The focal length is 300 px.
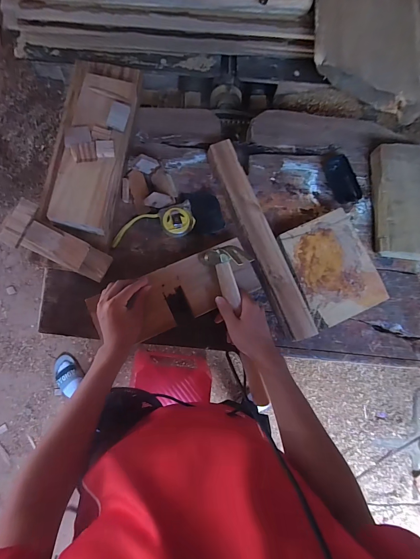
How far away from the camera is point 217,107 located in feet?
2.951

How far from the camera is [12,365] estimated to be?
1276 millimetres

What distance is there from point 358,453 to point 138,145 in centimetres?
162.2

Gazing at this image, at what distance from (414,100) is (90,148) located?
76.2cm

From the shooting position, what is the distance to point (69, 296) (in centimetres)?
59.5

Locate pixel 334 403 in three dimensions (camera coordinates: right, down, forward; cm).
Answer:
(59.6, 61.3, 150.5)

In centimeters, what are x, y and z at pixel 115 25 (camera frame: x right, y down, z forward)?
(-24.4, -63.1, 79.8)

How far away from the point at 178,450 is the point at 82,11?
102.1cm

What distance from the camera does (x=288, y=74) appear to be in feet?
3.029

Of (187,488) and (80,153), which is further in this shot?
(80,153)

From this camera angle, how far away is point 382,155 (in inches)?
29.22

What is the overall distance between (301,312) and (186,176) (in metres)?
0.381

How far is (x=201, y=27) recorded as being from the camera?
84.6 centimetres

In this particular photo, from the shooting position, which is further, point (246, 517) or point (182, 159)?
point (182, 159)

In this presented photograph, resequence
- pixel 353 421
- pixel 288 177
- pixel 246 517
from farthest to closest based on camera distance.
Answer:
pixel 353 421, pixel 288 177, pixel 246 517

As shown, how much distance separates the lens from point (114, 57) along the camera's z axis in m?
0.837

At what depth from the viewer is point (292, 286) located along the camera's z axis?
0.633 meters

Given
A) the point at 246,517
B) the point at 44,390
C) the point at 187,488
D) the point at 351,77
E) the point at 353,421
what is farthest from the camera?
the point at 353,421

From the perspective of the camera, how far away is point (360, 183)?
2.497 feet

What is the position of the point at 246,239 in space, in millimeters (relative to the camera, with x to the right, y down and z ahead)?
(70, -79, 652)

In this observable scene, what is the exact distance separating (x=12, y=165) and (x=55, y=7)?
86.8cm

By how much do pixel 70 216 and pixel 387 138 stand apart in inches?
29.90

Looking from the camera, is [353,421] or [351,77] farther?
[353,421]
